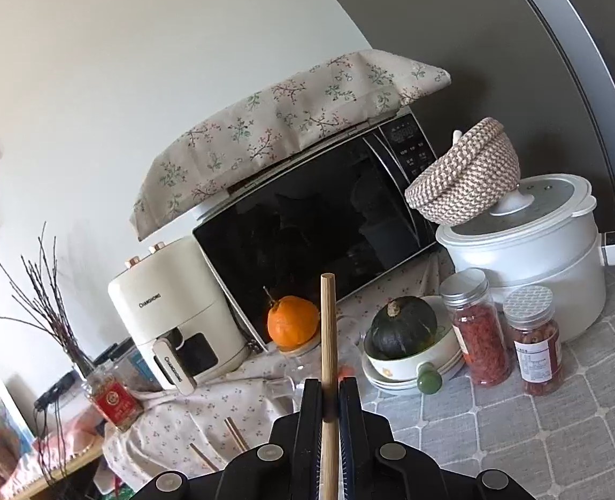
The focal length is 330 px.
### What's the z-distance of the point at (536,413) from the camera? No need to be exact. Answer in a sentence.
The camera is 0.27 meters from the point at (536,413).

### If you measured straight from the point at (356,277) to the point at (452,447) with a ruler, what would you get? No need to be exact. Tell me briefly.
Around 0.34 meters.

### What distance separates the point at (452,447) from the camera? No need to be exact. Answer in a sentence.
It's 0.29 meters away.

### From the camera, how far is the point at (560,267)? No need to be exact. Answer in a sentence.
The point at (560,267) sits about 0.29 meters away.

